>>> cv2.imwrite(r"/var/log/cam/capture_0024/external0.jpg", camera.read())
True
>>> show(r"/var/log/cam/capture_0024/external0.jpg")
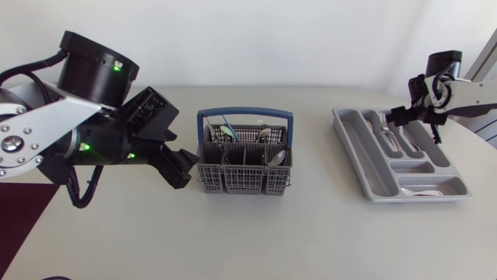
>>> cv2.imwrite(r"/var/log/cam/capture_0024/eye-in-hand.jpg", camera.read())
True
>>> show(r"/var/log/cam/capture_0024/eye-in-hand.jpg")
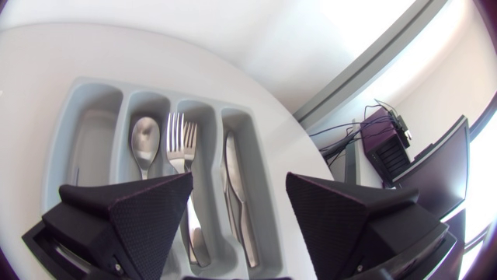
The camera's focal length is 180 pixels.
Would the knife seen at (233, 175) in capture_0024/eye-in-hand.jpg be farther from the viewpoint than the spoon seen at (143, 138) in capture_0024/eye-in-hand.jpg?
Yes.
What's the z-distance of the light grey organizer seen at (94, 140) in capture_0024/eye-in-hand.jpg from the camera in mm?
178 millimeters.
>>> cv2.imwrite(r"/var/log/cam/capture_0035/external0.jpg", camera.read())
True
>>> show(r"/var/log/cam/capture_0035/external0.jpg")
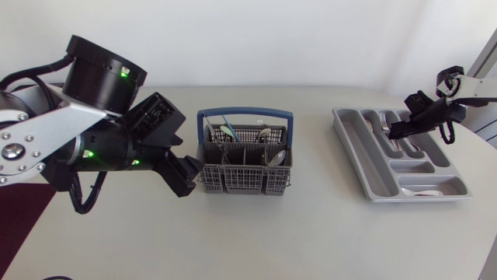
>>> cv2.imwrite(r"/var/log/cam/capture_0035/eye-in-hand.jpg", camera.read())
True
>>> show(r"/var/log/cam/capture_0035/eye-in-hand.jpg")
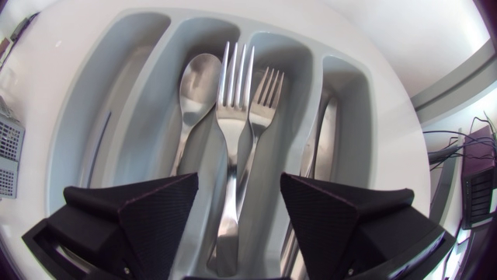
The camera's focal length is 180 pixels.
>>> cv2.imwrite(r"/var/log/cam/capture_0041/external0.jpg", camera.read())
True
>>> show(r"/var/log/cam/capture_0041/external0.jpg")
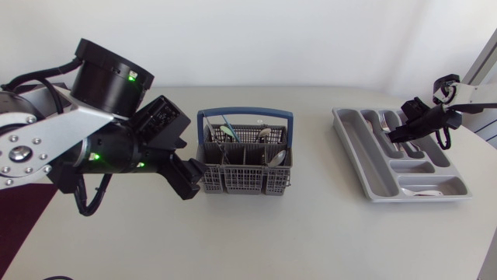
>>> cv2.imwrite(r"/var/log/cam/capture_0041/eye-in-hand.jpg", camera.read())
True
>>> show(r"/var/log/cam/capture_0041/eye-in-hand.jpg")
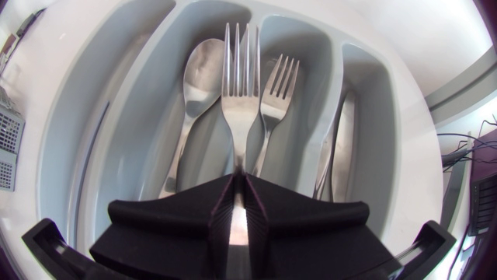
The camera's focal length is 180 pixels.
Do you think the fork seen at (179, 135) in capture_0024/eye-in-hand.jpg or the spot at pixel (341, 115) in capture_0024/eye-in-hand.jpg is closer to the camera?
The fork seen at (179, 135) in capture_0024/eye-in-hand.jpg.
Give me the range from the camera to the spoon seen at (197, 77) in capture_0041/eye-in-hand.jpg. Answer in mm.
135 millimeters.
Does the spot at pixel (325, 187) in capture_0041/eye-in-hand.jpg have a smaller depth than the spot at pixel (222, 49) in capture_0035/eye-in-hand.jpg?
Yes.
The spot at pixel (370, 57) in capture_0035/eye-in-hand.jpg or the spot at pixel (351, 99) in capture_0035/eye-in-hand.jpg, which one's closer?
The spot at pixel (351, 99) in capture_0035/eye-in-hand.jpg.
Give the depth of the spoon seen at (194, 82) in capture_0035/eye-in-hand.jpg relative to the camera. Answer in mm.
153 millimeters.
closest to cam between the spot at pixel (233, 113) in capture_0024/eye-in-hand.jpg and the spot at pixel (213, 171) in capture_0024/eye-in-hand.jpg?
The spot at pixel (213, 171) in capture_0024/eye-in-hand.jpg.
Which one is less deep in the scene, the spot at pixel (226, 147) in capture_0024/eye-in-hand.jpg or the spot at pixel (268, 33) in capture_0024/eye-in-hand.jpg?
The spot at pixel (226, 147) in capture_0024/eye-in-hand.jpg.
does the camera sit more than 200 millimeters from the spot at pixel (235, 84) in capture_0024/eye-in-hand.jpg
Yes.
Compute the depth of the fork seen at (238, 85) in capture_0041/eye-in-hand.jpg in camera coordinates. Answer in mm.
112 millimeters.
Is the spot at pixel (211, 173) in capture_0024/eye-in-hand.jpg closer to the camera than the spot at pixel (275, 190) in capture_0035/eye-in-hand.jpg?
No.
